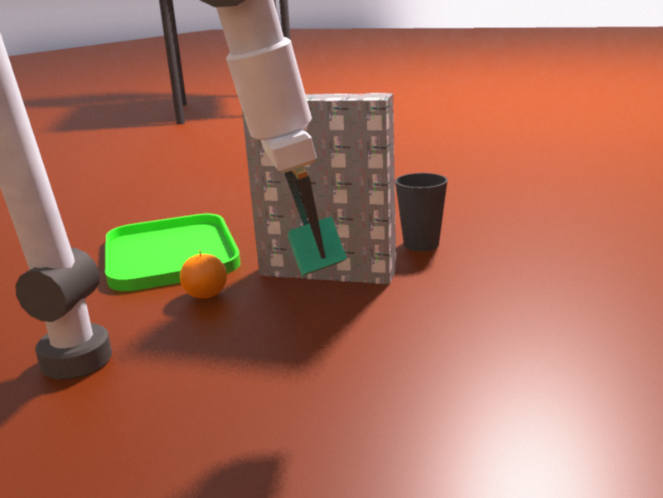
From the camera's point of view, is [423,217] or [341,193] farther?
[423,217]

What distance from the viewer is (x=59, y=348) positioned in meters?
0.80

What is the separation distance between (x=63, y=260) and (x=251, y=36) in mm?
366

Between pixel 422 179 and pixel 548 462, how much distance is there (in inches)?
23.63

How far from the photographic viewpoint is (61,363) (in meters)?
0.78

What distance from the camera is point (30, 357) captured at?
848mm

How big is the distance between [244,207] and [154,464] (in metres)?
0.78

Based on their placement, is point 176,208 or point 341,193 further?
point 176,208

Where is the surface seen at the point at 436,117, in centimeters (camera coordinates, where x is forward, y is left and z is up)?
(210.4, -33.4, 41.8)

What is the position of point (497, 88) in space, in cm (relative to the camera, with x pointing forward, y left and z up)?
(254.9, -64.1, 61.9)

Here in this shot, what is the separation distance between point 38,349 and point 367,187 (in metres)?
0.48

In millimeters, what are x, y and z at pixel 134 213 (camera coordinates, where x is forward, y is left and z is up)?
(1367, 407, 73)

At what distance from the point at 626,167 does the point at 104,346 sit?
119.8 cm

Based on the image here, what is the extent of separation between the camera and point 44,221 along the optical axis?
29.24 inches

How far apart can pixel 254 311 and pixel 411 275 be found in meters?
0.25

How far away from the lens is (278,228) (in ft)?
3.29

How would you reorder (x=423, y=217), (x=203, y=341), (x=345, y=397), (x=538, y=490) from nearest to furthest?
(x=538, y=490) → (x=345, y=397) → (x=203, y=341) → (x=423, y=217)

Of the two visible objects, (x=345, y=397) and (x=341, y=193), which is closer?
(x=345, y=397)

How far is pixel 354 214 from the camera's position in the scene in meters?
0.96

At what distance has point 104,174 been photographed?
5.476ft

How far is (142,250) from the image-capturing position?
3.825 feet

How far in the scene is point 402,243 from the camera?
3.733ft

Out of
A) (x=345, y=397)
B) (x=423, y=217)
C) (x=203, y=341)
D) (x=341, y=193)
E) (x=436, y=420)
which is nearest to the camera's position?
(x=436, y=420)
